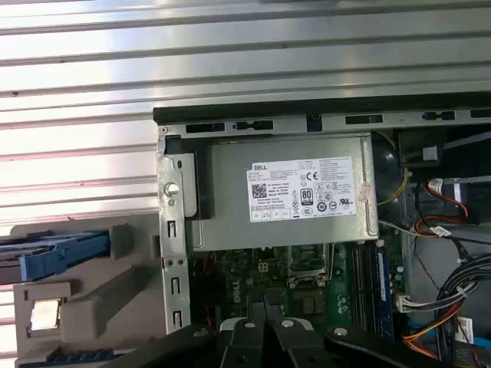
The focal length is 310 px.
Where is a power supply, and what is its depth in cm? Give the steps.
Pixel: (291, 192)
Edges: (210, 195), (373, 184)
Size in pixels = sqrt((373 - 210)^2 + (195 - 184)^2) = 163 px
True size ≈ 11.9 cm
Depth = focal length * true size / size in pixels = 310 * 11.9 / 163 = 22.6 cm
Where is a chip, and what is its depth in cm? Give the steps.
Pixel: (45, 316)
Edges: (45, 300), (45, 329)
Size in pixels = 329 - 300 = 29 px
True size ≈ 3.2 cm
Depth = focal length * true size / size in pixels = 310 * 3.2 / 29 = 34.2 cm
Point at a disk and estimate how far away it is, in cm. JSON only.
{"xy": [65, 252], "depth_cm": 24.9}
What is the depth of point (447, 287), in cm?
31.7
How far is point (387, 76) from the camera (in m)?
0.39
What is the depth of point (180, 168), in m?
0.21
